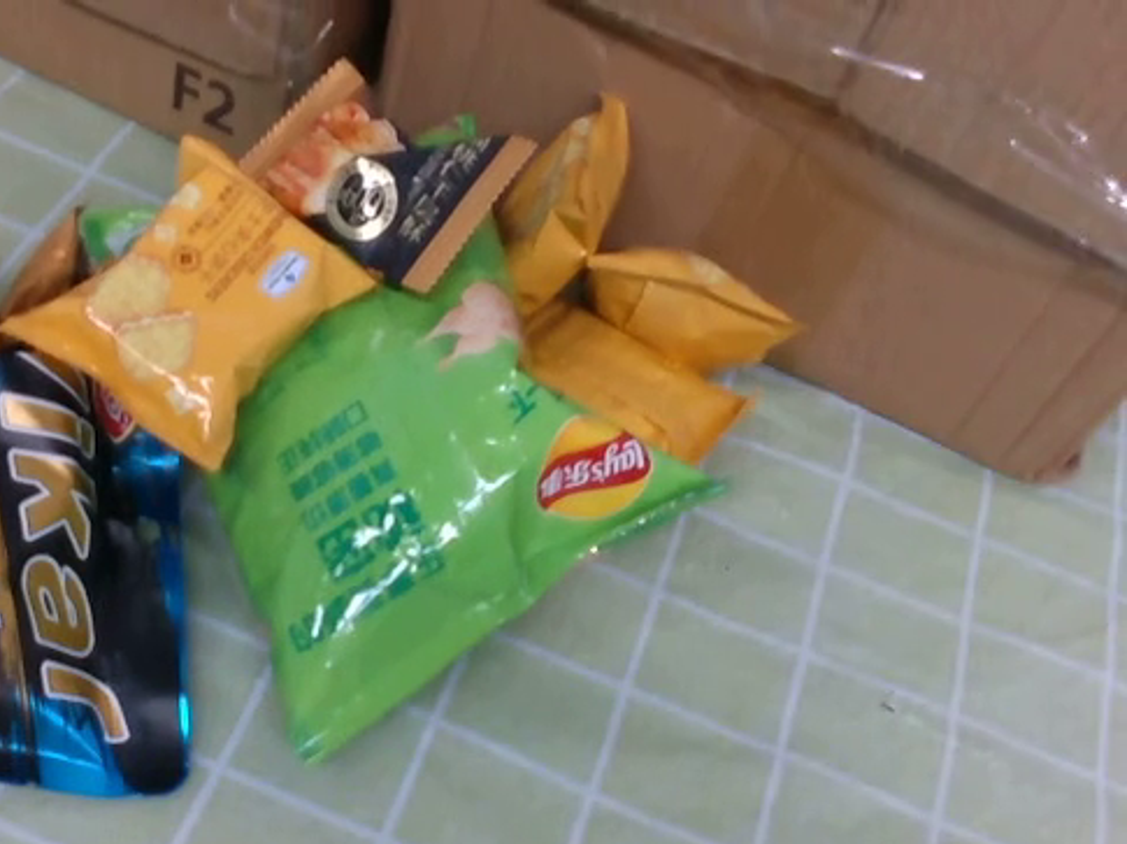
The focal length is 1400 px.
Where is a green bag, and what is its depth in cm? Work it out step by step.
Pixel: (407, 489)
Edges: (314, 327), (509, 618)
Span in pixels = √((509 − 314)² + (618 − 327)²) = 350 px
Physical span ≈ 9.9 cm
Distance from the camera = focal length × physical span / span in pixels = 1400 × 9.9 / 350 = 39.6 cm
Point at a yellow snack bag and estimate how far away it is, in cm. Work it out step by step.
Pixel: (675, 301)
Edges: (664, 351), (711, 263)
Span in pixels = √((711 − 664)² + (351 − 263)²) = 100 px
Physical span ≈ 3.4 cm
Distance from the camera = focal length × physical span / span in pixels = 1400 × 3.4 / 100 = 47.6 cm
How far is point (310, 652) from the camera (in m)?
0.38
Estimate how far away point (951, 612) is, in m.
0.47
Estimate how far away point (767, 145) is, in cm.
45.5
